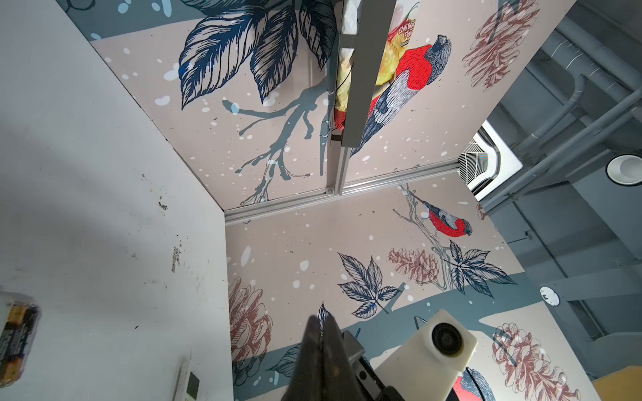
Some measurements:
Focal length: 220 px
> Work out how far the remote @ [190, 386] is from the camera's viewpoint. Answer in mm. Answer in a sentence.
It's about 356 mm away.
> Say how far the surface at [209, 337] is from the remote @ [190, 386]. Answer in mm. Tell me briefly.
Roughly 133 mm in a straight line.
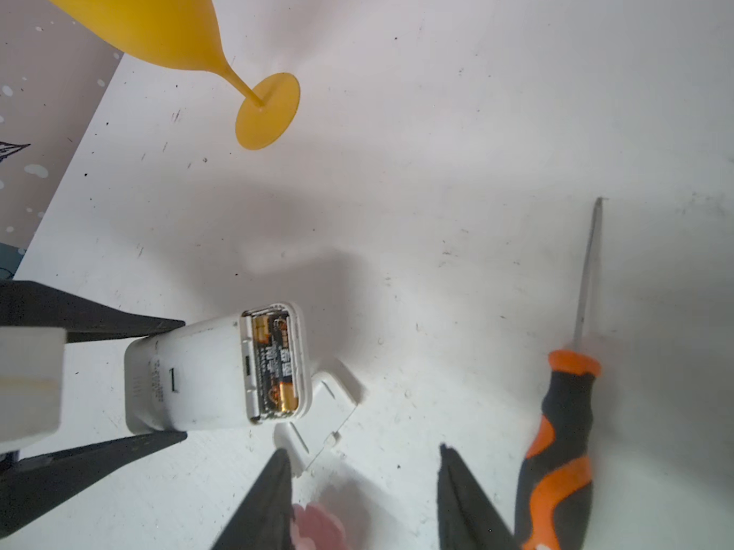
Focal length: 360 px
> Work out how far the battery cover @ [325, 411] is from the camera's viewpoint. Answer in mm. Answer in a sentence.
It's about 215 mm away.
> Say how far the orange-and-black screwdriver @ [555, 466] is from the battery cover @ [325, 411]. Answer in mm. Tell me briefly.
Roughly 122 mm in a straight line.
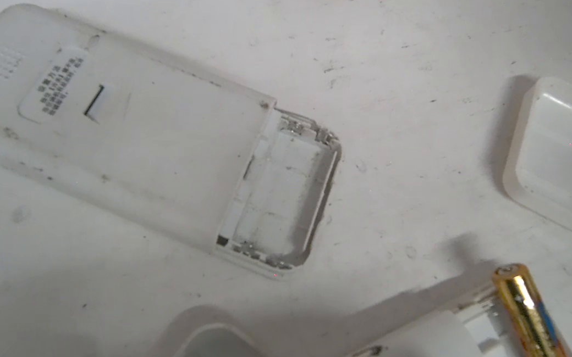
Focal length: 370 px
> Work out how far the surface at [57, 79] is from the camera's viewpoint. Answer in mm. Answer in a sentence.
It's about 123 mm away.
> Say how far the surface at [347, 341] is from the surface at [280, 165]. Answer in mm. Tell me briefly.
Roughly 59 mm in a straight line.
